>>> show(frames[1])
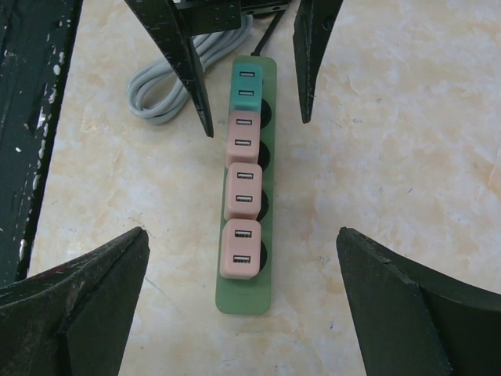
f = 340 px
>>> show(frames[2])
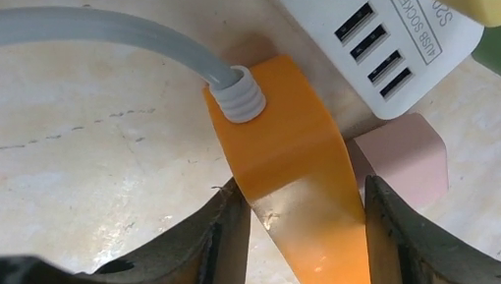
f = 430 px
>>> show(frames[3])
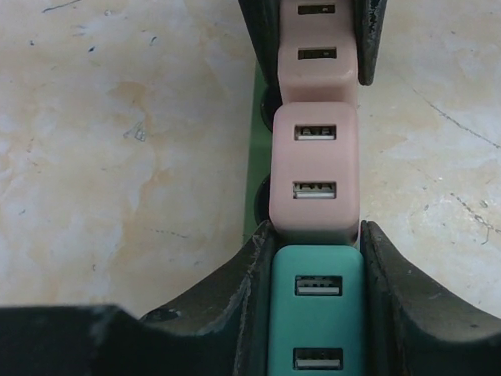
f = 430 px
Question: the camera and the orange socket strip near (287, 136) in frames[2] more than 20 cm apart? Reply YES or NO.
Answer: NO

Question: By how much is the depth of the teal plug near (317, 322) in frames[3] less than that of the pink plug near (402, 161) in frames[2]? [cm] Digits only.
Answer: 5.9

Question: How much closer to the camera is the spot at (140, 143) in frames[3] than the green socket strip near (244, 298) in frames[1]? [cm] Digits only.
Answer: 5.1

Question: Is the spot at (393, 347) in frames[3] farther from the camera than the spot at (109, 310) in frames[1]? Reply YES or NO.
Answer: NO

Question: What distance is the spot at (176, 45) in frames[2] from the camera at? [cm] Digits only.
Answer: 11.0

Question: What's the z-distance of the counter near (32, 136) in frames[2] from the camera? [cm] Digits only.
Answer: 13.9

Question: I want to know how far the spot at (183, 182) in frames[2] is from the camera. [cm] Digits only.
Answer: 17.2

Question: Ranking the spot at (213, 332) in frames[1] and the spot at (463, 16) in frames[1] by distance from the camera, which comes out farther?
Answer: spot at (463, 16) in frames[1]

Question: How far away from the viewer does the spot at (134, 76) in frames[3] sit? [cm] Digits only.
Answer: 24.3

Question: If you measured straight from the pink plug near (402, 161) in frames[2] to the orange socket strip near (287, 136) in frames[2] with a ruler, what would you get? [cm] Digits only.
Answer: 7.6

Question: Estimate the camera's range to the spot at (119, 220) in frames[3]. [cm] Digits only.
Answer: 21.6

